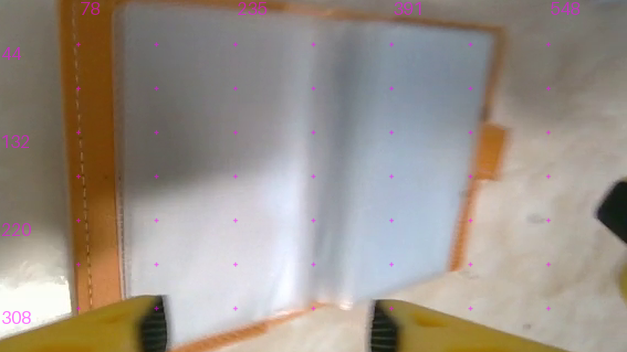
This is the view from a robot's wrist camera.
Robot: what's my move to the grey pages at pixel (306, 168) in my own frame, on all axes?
Right: 1.1 cm, up: 1.2 cm and forward: 4.9 cm
